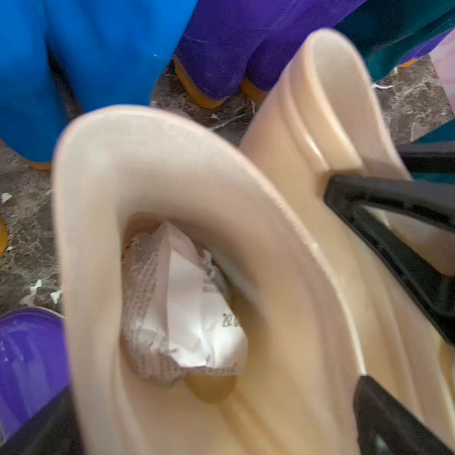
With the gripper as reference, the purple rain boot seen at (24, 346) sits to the left.
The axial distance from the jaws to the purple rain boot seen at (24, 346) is 0.123 m.
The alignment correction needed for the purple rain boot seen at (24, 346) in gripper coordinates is 0.174 m left and 0.118 m down.
